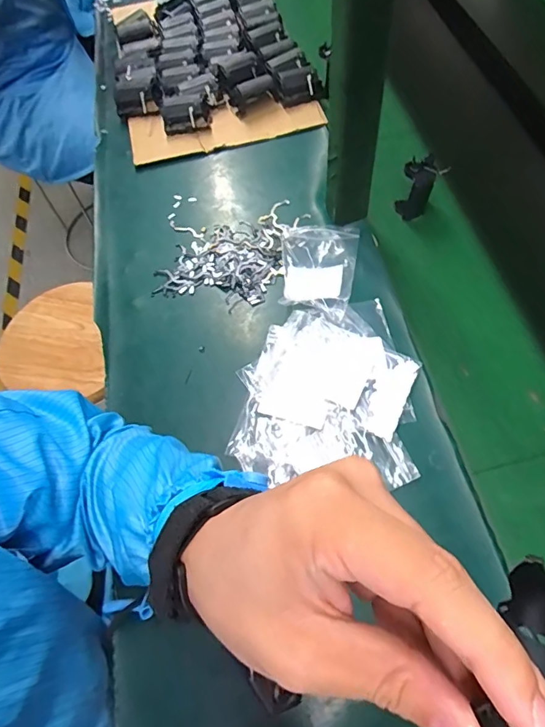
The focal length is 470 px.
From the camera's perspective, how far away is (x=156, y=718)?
390 millimetres

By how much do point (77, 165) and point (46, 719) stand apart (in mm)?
1069

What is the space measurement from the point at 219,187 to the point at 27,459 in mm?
469

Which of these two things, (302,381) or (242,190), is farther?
(242,190)

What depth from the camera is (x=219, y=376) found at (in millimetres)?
514

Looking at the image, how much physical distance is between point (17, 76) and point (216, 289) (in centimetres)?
80.2

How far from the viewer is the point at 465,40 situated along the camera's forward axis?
0.753 metres

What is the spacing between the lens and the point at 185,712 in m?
0.393

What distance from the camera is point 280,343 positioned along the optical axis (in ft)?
1.670

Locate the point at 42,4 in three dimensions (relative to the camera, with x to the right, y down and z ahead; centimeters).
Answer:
(-49.1, -76.9, 97.8)

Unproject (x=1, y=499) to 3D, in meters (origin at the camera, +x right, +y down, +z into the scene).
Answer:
(-0.167, 0.082, 0.298)

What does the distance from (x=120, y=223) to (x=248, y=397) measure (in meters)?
0.324

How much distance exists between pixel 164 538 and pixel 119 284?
1.390ft

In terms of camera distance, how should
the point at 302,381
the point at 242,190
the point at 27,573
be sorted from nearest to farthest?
the point at 27,573
the point at 302,381
the point at 242,190

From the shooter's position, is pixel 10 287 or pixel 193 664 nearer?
pixel 193 664

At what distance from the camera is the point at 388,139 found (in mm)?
642

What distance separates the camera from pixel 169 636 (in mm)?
420

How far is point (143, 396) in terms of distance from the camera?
1.683ft

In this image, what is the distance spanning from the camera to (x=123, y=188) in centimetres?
67.5

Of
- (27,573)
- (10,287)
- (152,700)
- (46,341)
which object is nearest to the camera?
(27,573)

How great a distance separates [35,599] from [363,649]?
0.793 feet

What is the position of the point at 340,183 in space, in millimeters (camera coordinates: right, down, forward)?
(79, -208, 525)

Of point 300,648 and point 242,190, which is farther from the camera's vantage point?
point 242,190
